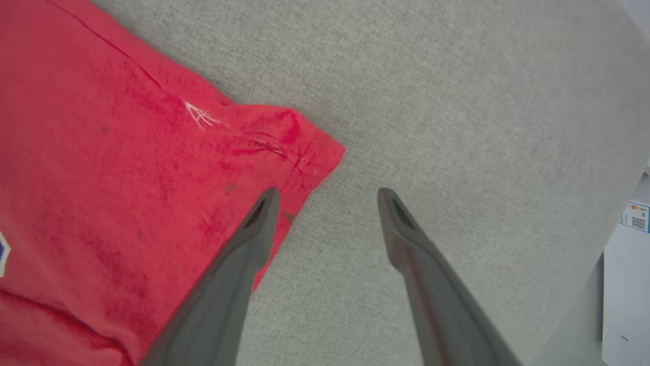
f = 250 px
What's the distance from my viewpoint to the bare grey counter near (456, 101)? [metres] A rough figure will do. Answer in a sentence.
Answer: That's 0.16 m.
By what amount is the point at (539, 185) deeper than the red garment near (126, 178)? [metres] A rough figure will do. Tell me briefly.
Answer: 0.05 m.
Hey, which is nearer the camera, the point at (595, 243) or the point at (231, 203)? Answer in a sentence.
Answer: The point at (231, 203) sits closer.
